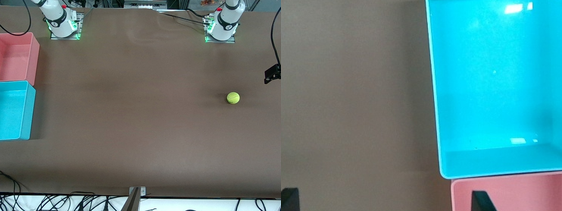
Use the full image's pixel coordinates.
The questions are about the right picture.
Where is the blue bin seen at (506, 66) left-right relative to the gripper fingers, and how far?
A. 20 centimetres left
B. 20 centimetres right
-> B
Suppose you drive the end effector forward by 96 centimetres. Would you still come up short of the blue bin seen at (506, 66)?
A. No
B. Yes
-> A
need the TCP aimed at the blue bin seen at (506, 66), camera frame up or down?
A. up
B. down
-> A
